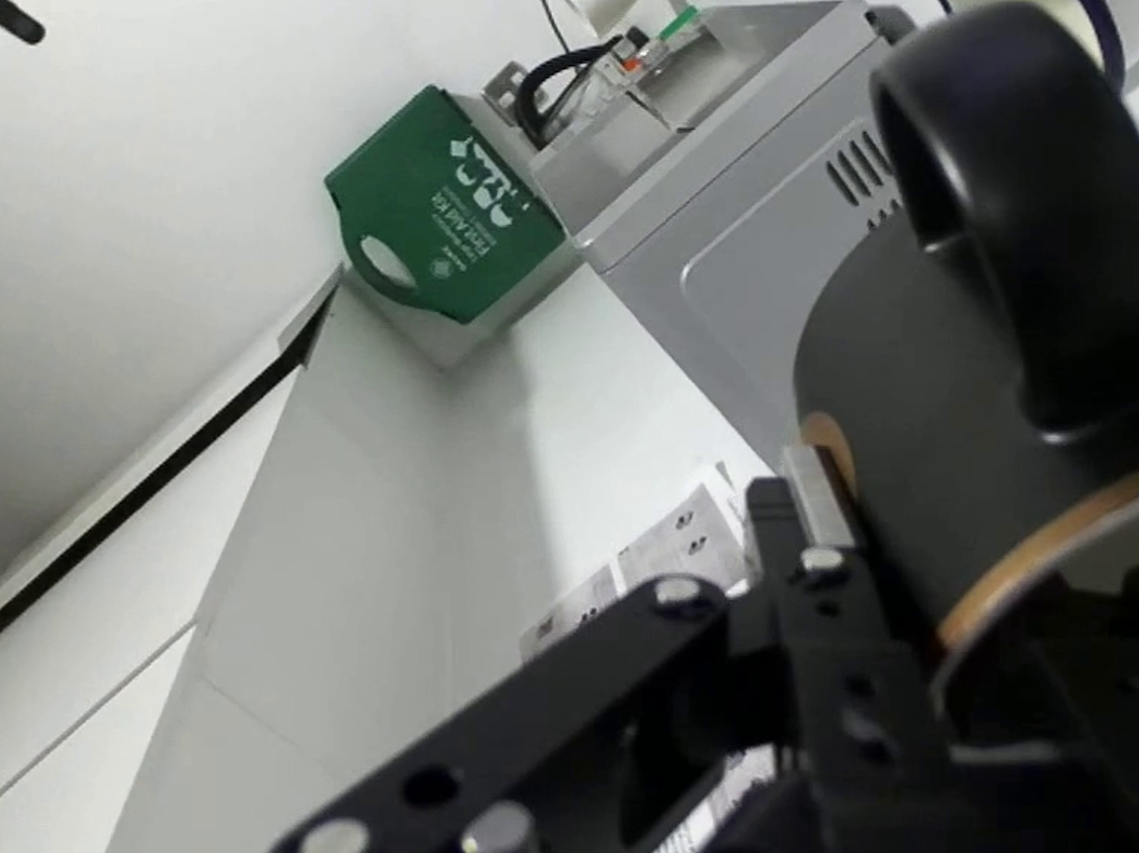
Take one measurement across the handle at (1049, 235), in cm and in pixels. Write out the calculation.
Real size ≈ 4.8 cm
Opposite edges: (955, 17), (1122, 405)
Size in the image = √((1122 - 955)² + (405 - 17)²) = 422 px
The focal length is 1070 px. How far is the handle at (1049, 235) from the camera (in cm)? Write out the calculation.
Depth = focal length × real size / size in the image = 1070 × 4.8 / 422 = 12.2 cm
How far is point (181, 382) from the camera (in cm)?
145.2
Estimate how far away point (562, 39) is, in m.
1.42
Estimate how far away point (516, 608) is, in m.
0.93
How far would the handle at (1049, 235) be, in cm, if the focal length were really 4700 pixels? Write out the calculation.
Depth = focal length × real size / size in the image = 4700 × 4.8 / 422 = 53.5 cm
